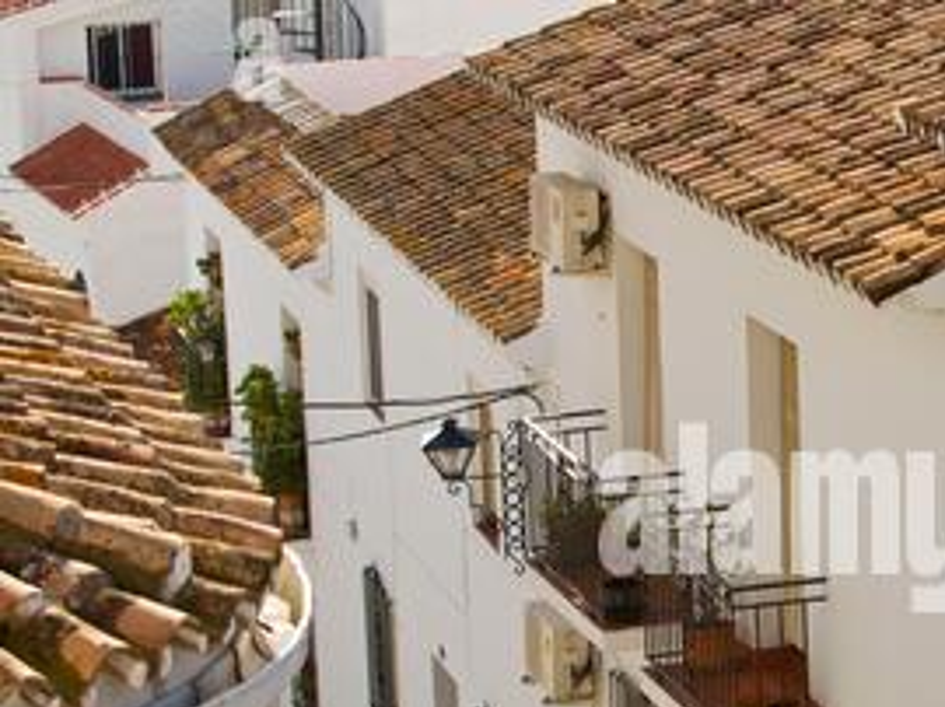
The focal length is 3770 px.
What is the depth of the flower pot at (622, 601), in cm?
1965.6
